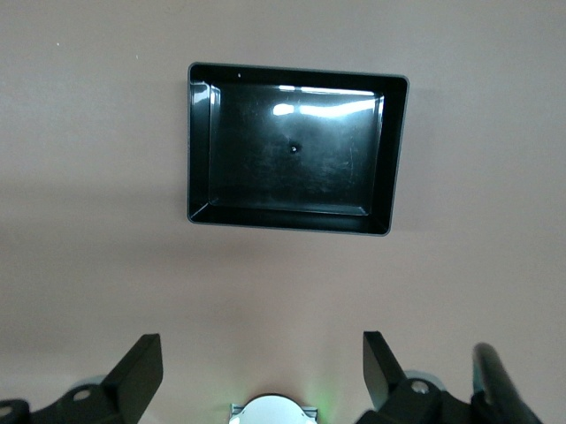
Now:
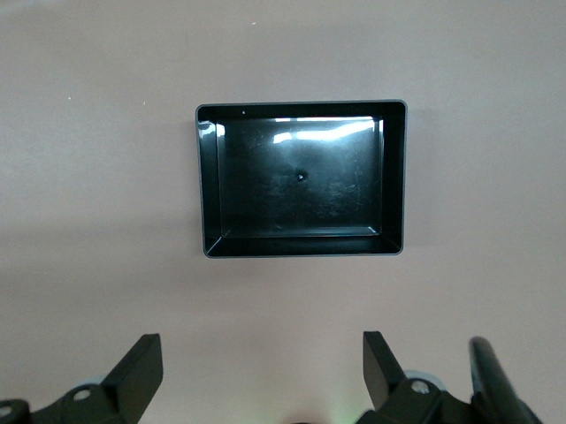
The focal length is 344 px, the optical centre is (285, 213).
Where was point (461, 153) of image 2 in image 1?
[460, 139]
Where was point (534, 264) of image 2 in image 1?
[520, 258]
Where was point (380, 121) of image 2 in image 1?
[381, 98]
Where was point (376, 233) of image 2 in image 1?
[365, 214]
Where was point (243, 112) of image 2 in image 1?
[239, 75]
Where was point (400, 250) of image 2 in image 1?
[387, 232]
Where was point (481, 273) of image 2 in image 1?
[466, 262]
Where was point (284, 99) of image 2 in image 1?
[283, 65]
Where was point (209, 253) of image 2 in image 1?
[192, 218]
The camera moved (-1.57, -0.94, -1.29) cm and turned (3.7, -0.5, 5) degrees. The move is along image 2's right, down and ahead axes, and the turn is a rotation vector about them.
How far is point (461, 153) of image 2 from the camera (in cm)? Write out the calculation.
In image 1: (460, 139)
Lens distortion: small
With the camera's turn undone = (460, 139) rotated by (-3.7, 0.5, -5) degrees = (455, 147)
Disparity in x = 455 - 461 = -6 px, too small to triangulate
Depth by eye ≈ 61.5 cm
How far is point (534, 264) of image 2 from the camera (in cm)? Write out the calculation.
In image 1: (520, 258)
Lens distortion: small
With the camera's turn undone = (520, 258) rotated by (-3.7, 0.5, -5) degrees = (531, 260)
Disparity in y = 260 - 264 = -4 px, too small to triangulate
Depth by eye ≈ 64.2 cm
